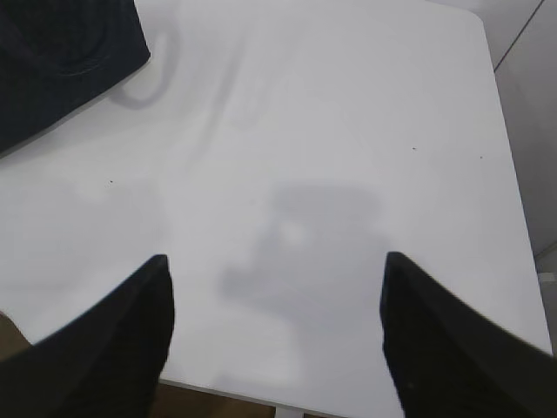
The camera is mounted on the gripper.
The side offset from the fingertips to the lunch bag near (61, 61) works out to 170 millimeters left.
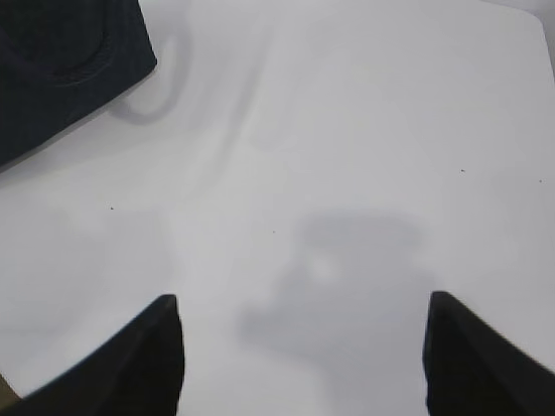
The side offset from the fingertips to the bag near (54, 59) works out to 167 millimeters left.
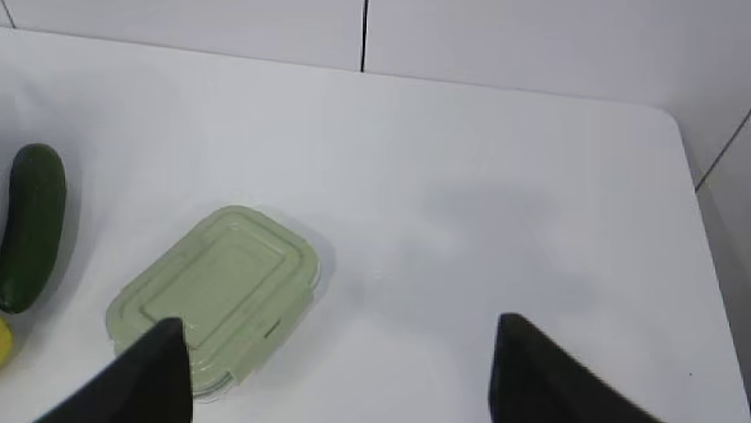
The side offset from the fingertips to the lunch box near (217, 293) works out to 79 millimeters left.
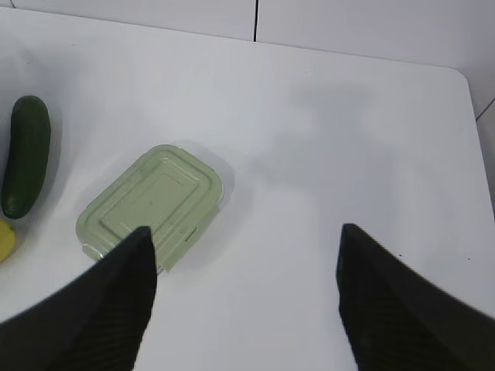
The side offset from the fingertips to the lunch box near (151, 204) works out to 90 millimeters left.
